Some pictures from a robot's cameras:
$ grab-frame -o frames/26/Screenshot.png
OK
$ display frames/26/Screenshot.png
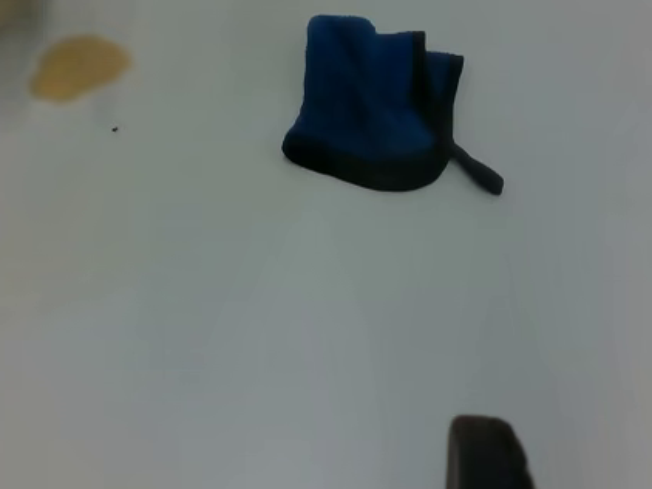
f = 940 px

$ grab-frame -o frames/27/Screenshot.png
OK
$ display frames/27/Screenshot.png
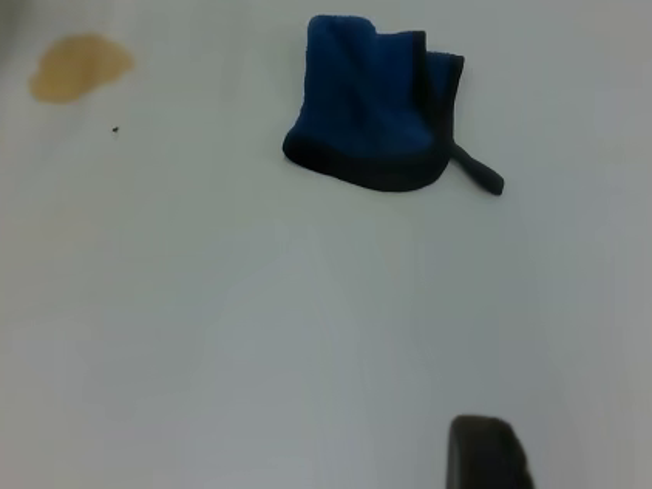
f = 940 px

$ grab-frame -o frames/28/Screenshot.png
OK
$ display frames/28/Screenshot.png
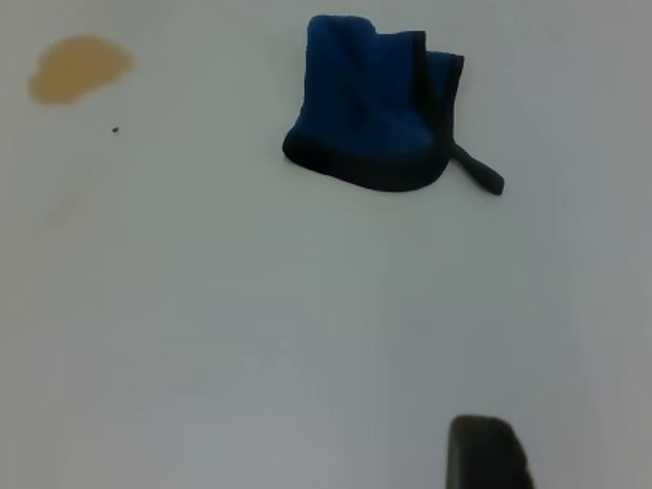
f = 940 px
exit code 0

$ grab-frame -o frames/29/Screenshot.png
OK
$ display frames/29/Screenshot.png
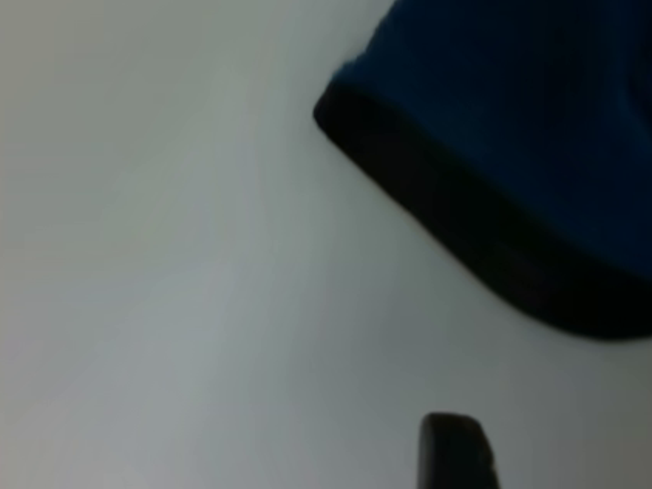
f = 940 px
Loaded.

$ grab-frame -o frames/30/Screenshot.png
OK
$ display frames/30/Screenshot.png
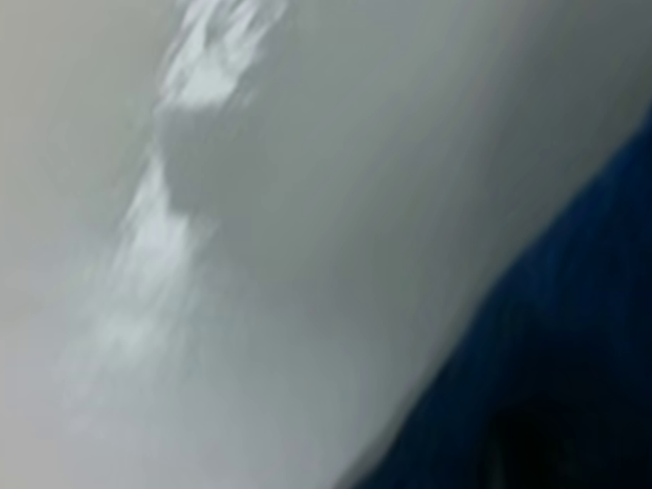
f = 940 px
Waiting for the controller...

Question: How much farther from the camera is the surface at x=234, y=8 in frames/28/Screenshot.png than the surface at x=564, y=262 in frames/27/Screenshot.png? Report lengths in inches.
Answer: 4.0 inches.

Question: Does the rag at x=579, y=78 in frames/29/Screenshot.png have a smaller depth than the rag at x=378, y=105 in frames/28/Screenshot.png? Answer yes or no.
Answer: Yes.

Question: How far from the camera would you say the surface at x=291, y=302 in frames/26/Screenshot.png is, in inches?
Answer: About 20.8 inches.

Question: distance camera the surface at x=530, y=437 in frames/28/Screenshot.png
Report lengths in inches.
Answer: About 19.3 inches.

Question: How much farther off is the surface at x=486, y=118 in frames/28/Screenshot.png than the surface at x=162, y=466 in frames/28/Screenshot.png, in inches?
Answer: About 4.3 inches.

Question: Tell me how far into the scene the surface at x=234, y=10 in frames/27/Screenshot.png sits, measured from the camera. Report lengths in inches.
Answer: About 25.2 inches.

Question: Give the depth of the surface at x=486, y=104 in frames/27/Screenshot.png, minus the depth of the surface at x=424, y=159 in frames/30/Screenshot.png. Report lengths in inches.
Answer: 18.6 inches.

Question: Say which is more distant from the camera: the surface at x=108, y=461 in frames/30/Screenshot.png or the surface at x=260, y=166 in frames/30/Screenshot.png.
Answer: The surface at x=108, y=461 in frames/30/Screenshot.png.

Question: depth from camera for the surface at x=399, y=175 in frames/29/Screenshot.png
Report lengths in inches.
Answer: About 9.0 inches.

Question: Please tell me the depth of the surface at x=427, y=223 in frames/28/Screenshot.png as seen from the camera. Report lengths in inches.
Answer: About 21.8 inches.

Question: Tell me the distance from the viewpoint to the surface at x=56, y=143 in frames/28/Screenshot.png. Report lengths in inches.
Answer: About 23.1 inches.

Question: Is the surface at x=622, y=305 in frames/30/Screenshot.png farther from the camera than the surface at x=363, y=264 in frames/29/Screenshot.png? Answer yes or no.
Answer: No.

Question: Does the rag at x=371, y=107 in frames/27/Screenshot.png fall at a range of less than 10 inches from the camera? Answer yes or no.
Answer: No.

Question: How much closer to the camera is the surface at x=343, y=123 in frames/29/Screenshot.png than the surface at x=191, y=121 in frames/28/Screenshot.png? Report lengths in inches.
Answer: 14.5 inches.

